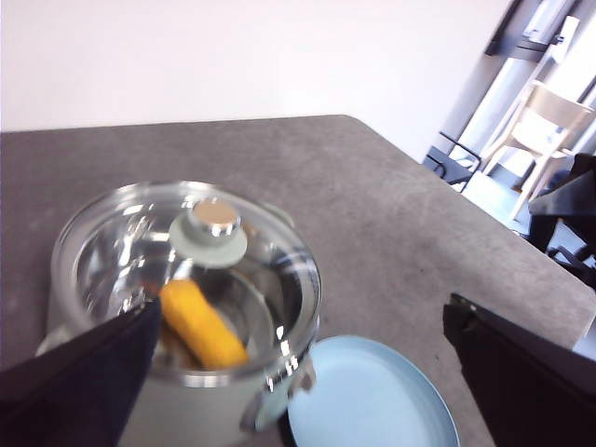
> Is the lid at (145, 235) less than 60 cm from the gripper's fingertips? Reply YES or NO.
YES
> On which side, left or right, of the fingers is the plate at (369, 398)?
From what I can see, right.
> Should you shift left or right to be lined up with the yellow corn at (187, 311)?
The answer is left.
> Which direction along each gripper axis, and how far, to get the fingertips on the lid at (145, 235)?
The TCP reaches the lid at (145, 235) after a tool-frame translation of 6.5 in to the left, 3.6 in down and 11.5 in forward.
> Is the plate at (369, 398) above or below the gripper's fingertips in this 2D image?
The plate at (369, 398) appears below the gripper's fingertips in the 2D image.
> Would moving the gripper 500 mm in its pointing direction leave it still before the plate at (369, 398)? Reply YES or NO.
NO
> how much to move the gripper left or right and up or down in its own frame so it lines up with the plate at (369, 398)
You'd move 2.9 in to the right and 11.5 in down.
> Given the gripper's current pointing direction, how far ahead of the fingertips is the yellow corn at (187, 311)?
About 9.8 in along the axis.
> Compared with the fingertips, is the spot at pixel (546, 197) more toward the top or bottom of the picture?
The spot at pixel (546, 197) is nearer the top of the picture than the fingertips.
